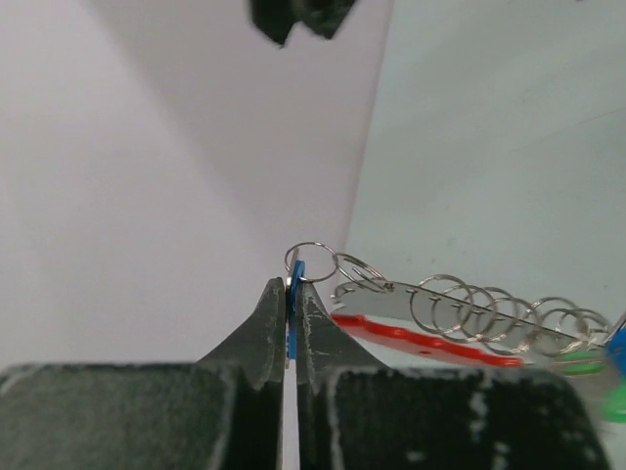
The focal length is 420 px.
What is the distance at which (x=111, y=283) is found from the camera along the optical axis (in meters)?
0.626

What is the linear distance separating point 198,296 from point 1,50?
1.461 feet

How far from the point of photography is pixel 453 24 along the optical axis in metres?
0.627

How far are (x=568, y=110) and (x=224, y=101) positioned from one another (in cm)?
49.5

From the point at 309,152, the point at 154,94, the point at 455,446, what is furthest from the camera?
the point at 309,152

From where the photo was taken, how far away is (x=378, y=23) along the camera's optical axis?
0.809 metres

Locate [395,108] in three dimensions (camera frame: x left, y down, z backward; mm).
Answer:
(-140, -216, -723)

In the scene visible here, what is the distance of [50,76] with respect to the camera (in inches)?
23.11

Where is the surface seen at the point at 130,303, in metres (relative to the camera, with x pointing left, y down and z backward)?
(0.281, 0.105, -0.637)

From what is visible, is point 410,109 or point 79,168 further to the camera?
point 410,109

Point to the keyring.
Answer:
(475, 313)

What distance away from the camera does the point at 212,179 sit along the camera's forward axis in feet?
2.255

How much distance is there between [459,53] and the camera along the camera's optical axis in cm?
59.7

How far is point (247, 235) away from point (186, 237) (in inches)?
4.00

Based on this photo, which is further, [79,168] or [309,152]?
[309,152]

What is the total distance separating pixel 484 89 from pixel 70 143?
0.575m

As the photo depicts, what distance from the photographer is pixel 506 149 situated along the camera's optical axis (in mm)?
481

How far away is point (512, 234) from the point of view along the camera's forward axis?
1.468ft
